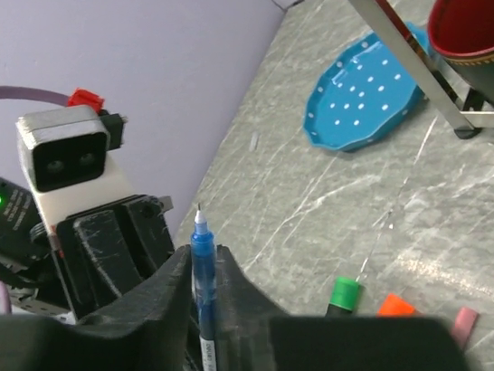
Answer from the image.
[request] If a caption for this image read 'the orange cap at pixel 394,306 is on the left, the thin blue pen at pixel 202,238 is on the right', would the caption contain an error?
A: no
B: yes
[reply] B
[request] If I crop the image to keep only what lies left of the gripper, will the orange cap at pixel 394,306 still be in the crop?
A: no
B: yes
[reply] A
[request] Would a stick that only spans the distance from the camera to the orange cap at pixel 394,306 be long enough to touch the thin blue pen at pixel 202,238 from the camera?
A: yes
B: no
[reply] A
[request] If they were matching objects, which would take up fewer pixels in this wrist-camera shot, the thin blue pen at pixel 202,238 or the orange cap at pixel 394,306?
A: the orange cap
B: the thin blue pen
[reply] A
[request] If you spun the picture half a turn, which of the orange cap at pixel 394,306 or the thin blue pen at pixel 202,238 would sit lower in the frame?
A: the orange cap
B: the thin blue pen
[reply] B
